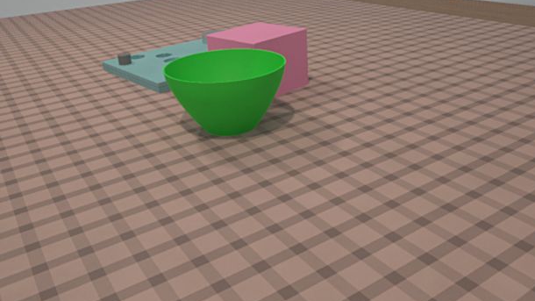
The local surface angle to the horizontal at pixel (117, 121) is 0 deg.
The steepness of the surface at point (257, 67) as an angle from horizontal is 69 deg.
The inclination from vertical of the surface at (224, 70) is 23 deg.
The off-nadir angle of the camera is 64 deg.
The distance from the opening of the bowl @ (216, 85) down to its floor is 5.3 cm.
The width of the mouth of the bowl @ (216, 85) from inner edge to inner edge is 9.8 cm.
